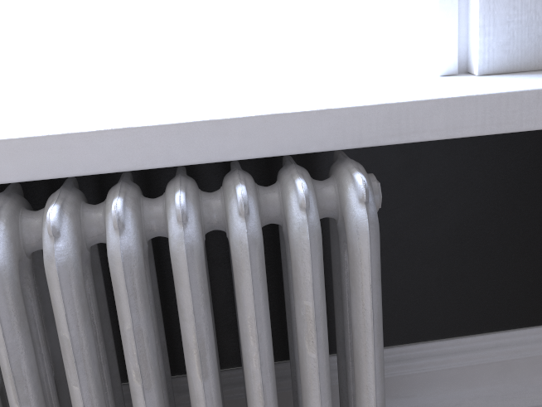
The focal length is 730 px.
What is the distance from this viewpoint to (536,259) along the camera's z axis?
1536mm

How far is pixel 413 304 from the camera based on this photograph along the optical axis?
1537mm

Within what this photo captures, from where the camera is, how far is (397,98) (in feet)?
3.67

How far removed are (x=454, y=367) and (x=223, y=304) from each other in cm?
52

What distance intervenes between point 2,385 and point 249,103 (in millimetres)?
636

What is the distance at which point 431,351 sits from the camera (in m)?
1.57

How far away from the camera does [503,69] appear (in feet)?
4.14

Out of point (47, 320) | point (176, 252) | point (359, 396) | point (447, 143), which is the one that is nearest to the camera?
point (176, 252)

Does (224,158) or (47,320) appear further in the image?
(47,320)

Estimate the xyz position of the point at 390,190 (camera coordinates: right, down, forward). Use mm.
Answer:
(239, -27, 1455)

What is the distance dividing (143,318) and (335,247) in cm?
37

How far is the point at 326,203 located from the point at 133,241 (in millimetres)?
298

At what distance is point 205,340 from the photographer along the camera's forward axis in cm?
108

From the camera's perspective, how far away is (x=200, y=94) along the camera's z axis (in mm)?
1283

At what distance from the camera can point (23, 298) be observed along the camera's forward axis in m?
1.14

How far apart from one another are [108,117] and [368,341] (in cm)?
52

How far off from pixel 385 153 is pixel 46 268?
2.27ft

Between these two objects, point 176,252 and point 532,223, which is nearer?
point 176,252

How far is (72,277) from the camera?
1039 mm

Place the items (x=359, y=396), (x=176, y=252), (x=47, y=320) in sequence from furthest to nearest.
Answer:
(x=47, y=320) → (x=359, y=396) → (x=176, y=252)

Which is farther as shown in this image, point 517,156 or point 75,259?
point 517,156

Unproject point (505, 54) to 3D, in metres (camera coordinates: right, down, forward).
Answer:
(0.40, -0.26, 1.25)

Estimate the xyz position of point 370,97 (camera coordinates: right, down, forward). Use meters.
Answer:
(0.16, -0.17, 1.14)
